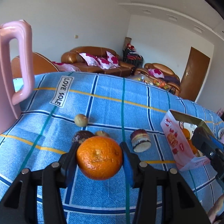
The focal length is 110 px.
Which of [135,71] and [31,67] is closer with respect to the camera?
[31,67]

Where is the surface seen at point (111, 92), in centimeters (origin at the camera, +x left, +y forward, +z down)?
(0.1, 27.3, -5.1)

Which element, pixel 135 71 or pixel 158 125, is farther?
pixel 135 71

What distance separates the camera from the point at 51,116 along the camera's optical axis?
0.631ft

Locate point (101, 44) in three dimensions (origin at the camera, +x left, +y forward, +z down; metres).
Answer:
(0.253, 2.783, -2.085)

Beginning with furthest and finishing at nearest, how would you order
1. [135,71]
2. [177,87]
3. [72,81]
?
[135,71]
[177,87]
[72,81]

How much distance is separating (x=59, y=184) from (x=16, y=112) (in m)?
0.208

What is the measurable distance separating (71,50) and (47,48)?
61.6 cm

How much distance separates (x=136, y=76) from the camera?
1.962m

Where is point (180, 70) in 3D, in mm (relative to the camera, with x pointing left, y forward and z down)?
(-2667, 3191, -1603)

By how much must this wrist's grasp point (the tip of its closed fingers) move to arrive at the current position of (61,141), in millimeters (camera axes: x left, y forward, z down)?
(66, 27, 7)

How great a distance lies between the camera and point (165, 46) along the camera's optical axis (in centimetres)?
309.6

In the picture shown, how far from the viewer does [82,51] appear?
208.4 cm

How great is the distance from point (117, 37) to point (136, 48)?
0.899 meters

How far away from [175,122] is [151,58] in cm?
423.7

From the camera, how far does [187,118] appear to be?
0.275 metres

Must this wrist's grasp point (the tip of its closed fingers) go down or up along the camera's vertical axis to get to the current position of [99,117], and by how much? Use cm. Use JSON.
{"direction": "up", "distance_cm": 3.0}

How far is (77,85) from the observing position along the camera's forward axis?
10.01 inches

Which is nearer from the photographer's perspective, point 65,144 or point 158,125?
point 65,144

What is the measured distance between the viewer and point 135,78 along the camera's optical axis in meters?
1.858

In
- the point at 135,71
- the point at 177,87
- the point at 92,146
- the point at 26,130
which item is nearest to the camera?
the point at 92,146

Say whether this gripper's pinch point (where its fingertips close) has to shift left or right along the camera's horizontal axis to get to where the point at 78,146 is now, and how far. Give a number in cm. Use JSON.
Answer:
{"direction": "left", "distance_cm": 1.9}

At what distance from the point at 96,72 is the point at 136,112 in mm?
1754

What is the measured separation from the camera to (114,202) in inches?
3.92

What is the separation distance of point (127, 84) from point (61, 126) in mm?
208

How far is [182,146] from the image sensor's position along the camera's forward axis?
166 mm

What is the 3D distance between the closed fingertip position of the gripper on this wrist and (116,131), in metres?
0.088
